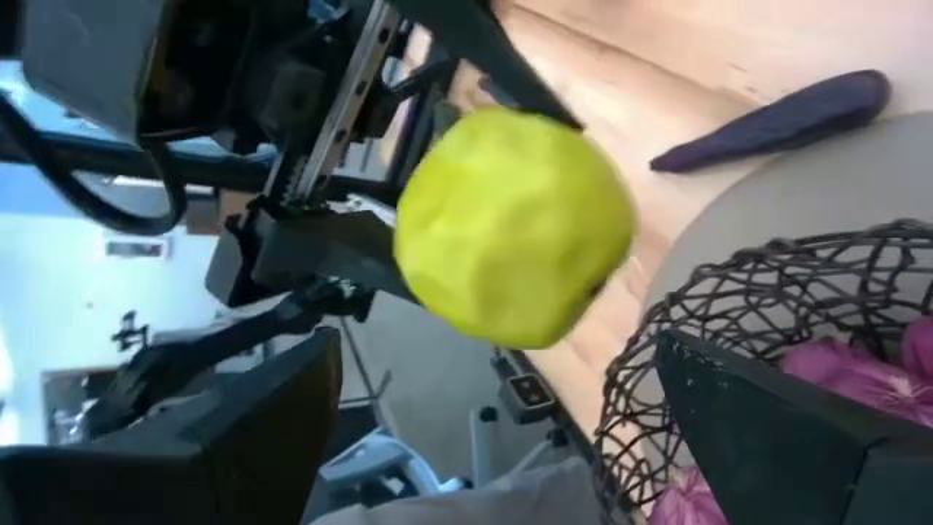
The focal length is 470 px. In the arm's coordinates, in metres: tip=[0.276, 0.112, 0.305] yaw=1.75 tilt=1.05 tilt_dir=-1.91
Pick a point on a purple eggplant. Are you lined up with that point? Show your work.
Purple eggplant: pixel (834, 107)
Going straight down, the gripper lands at: (909, 321)
Offset right in the picture: about -0.023 m
Offset up in the picture: about 0.134 m
Picture right, in the arm's axes = (cos(yaw), sin(yaw)) = (cos(1.75), sin(1.75)) = (-0.178, 0.984)
Picture up, in the arm's axes = (-sin(yaw), cos(yaw)) = (-0.984, -0.178)
Move = offset right * picture right + offset up * picture up = -0.023 * (-0.178, 0.984) + 0.134 * (-0.984, -0.178) = (-0.128, -0.046) m
Target = tip + move = (0.276, 0.112) + (-0.128, -0.046) = (0.148, 0.066) m
Distance to move = sqrt((-0.128)^2 + (-0.046)^2) = 0.136 m
Lined up (within 0.02 m)? 0.136 >= 0.02, so no
